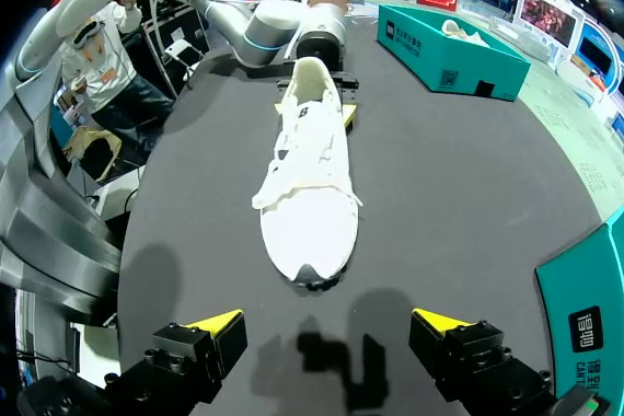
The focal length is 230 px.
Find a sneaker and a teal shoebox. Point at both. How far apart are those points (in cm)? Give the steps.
Sneaker: pixel (307, 203), depth ≈ 21.3 cm
Teal shoebox: pixel (450, 66), depth ≈ 33.4 cm
Difference across the image ≈ 40.9 cm
Depth difference = 33.4 − 21.3 = 12.1 cm
Total distance = √(difference across the image² + depth difference²) = √(40.9² + 12.1²) = 42.7 cm
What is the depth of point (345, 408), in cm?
18.3
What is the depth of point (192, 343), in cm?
6.3
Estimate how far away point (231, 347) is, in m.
0.09
